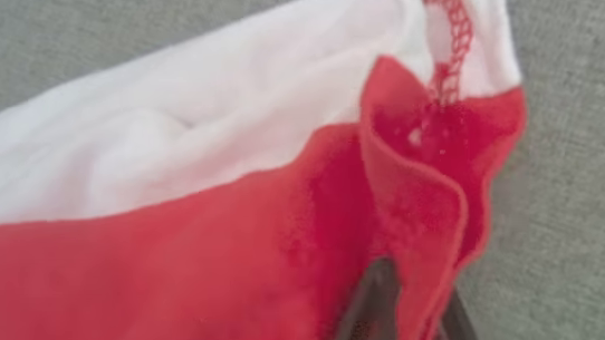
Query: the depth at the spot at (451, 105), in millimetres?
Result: The spot at (451, 105) appears at a camera distance of 103 millimetres.
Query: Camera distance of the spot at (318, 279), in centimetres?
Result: In camera coordinates, the spot at (318, 279) has a depth of 9.9 centimetres.
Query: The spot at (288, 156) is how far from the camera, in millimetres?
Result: Looking through the camera, the spot at (288, 156) is about 112 millimetres away.
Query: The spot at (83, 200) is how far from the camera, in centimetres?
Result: The z-distance from the camera to the spot at (83, 200) is 12.0 centimetres.
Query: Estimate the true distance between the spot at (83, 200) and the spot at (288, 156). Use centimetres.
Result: The spot at (288, 156) lies at a distance from the spot at (83, 200) of about 4.3 centimetres.
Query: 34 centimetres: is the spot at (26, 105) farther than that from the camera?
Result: No.
